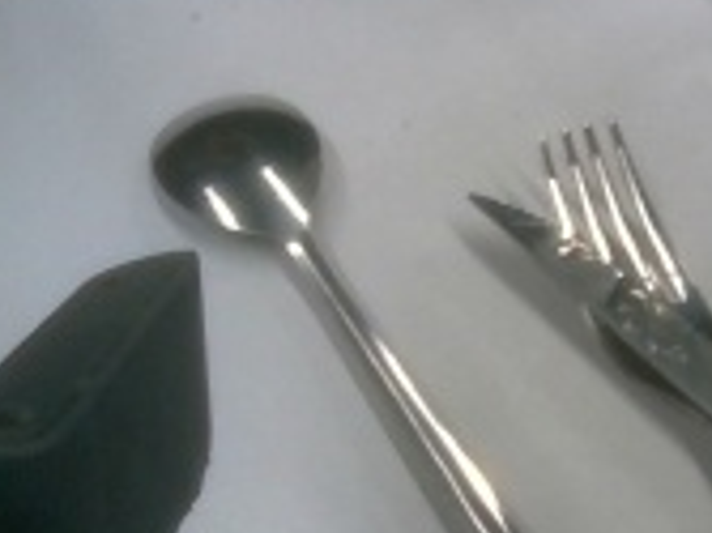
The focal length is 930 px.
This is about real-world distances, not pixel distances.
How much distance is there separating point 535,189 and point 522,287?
0.027 metres

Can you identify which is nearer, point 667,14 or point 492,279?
point 492,279

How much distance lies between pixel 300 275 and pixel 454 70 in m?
0.070

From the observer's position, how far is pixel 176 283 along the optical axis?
9.0cm

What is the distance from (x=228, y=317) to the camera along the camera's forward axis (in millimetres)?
198

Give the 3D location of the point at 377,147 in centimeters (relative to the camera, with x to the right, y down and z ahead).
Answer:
(0.6, -2.8, 22.0)

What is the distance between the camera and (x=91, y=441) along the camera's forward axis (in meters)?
0.071

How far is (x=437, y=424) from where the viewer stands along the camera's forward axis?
18.0cm

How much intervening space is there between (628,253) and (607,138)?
0.109ft

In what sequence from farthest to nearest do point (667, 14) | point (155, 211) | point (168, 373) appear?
1. point (667, 14)
2. point (155, 211)
3. point (168, 373)

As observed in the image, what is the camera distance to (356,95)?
0.230 metres

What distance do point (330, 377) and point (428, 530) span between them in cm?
3.7

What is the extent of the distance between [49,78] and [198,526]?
127mm

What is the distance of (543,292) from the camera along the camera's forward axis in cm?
19.3

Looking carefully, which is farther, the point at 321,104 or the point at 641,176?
the point at 321,104

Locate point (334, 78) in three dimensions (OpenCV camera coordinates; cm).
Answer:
(-0.5, -4.7, 23.4)

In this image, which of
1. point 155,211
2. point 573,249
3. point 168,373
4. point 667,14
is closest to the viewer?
point 168,373

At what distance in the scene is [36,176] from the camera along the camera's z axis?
224 mm

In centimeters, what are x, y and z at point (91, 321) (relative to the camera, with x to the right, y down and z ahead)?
(-2.3, 0.5, 8.3)

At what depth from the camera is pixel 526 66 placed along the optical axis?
23.1cm

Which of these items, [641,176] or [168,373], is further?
[641,176]

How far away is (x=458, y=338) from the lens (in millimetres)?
190

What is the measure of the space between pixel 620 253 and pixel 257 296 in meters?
0.078
